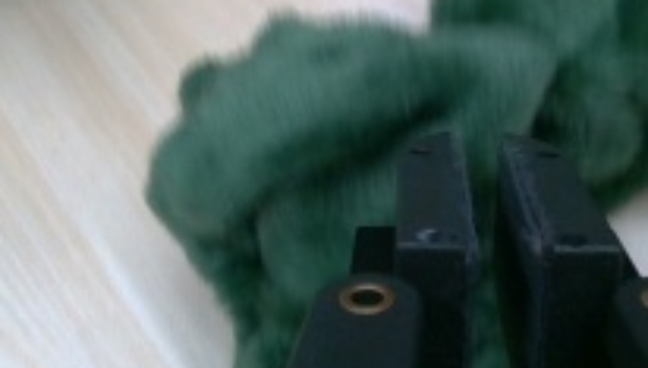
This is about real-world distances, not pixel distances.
The vector from the spot at x=86, y=29 to the spot at x=124, y=95 has a length of 33 millimetres.
The spot at x=42, y=86 appears at a camera distance of 222 millimetres.
The distance from the camera to the spot at x=86, y=29 exceeds that to the spot at x=445, y=275 by 156 millimetres.
The estimated distance from the spot at x=42, y=86 to the spot at x=36, y=312 is 74 millimetres.
In camera coordinates, the spot at x=124, y=95 has a depth of 214 millimetres.
Measured from the camera, the closer of the spot at x=36, y=312 and the spot at x=215, y=17 is the spot at x=36, y=312.
The distance from the camera to the spot at x=23, y=278 is 191 millimetres.
